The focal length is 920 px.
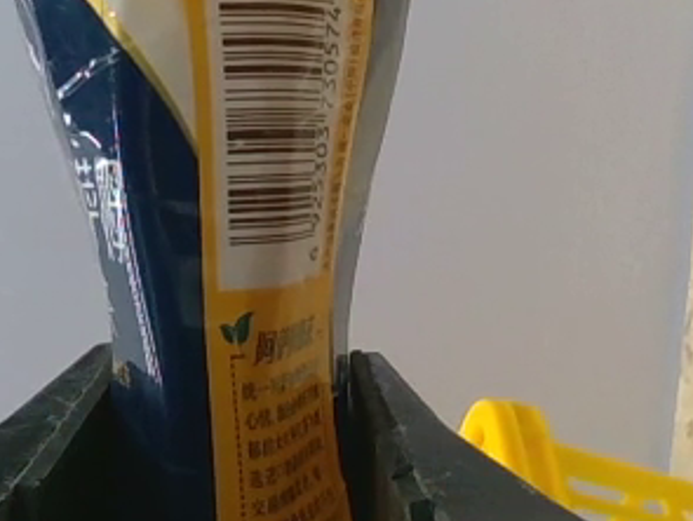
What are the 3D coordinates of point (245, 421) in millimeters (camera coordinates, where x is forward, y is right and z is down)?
(103, -11, 18)

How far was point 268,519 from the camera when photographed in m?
0.10

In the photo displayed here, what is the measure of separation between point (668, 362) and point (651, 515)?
378mm

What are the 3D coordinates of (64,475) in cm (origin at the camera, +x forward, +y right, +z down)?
(9.5, -2.9, 2.2)

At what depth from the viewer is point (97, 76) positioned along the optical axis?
9.9 centimetres

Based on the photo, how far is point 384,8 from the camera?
0.11 metres

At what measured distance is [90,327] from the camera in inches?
24.95

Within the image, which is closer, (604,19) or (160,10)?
(160,10)

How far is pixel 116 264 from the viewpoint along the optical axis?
103 millimetres

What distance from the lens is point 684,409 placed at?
0.69 m

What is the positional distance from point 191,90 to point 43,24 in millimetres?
22

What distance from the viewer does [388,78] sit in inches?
4.62

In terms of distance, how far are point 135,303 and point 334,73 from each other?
0.03m

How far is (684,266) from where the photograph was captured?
28.61 inches

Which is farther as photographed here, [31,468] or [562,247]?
[562,247]

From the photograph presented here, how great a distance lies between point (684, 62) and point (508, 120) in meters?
0.16

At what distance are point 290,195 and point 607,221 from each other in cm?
65.2

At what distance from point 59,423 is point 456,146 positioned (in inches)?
24.46

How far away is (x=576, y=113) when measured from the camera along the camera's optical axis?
2.370ft

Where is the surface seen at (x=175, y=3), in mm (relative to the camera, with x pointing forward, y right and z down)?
(96, -18, -27)

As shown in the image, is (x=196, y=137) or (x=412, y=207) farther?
(x=412, y=207)
